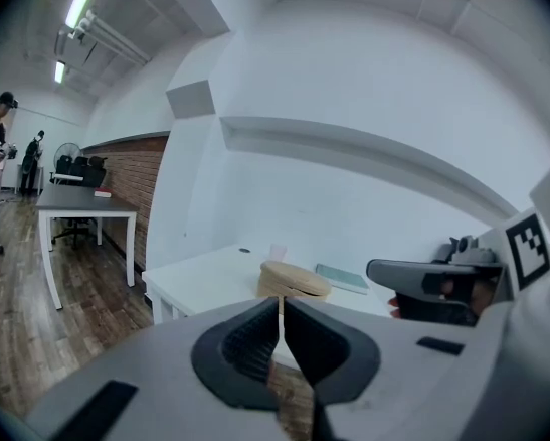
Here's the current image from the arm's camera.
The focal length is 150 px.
Query: what depth is the point @ (294, 281) at
In cm, please.
Result: about 37 cm
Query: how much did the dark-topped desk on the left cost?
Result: Can't tell the desk's price from a photo.
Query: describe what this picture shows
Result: A wide-angle view past a gripper's dark fingers to a white table against a white wall with a tan rounded object on it, another handheld device on the right, and a room with a desk, brick wall and wood-look floor on the left.
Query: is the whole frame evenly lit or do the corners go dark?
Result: The corners go dark.
